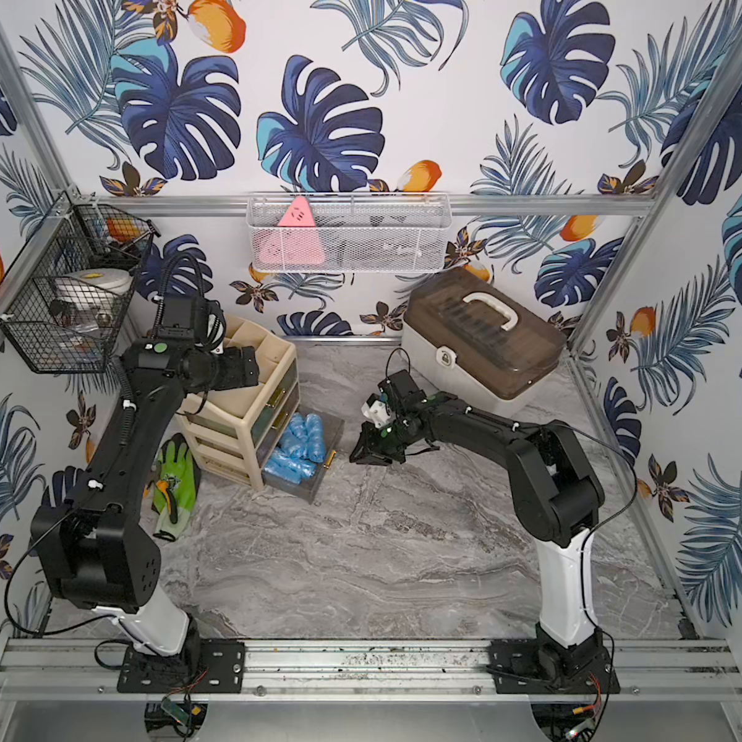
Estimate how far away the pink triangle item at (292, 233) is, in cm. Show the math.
Endpoints: (292, 202), (292, 264)
True size: about 11.9 cm
Size in the image = 264 - 202 = 62 px
Focal length: about 460 px
Distance = focal length * true size / size in the image = 460 * 11.9 / 62 = 88.3 cm
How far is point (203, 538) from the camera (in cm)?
90.4
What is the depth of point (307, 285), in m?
1.160
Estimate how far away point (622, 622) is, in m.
0.807
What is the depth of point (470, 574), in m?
0.865
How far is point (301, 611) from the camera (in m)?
0.823
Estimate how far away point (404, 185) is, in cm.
94.5
